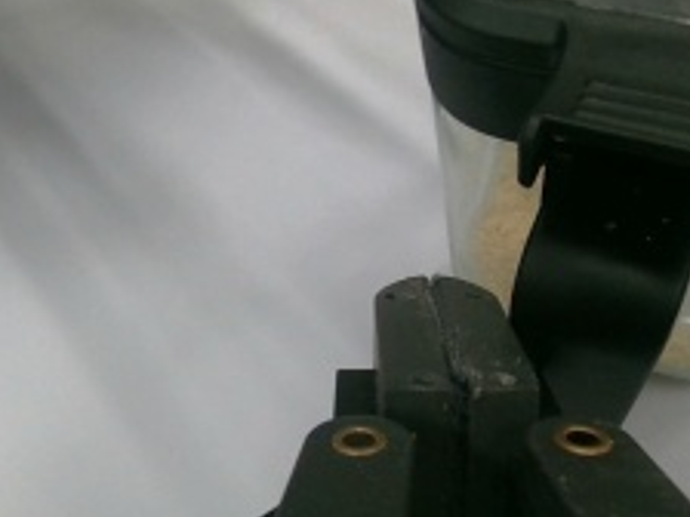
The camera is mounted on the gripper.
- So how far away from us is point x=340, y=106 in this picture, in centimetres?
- 20.2 centimetres.
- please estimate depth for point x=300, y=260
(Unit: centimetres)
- 17.6 centimetres.
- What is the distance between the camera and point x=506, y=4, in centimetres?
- 8.9 centimetres.
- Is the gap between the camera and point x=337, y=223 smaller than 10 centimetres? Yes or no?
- No.
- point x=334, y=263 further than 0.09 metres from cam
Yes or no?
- Yes.
